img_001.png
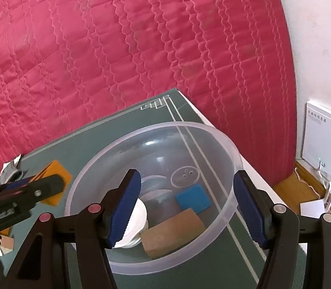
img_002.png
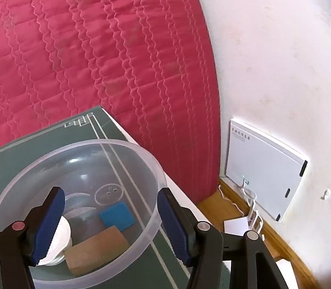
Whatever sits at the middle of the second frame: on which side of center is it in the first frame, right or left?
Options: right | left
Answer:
right
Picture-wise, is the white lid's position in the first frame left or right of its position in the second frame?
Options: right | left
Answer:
right
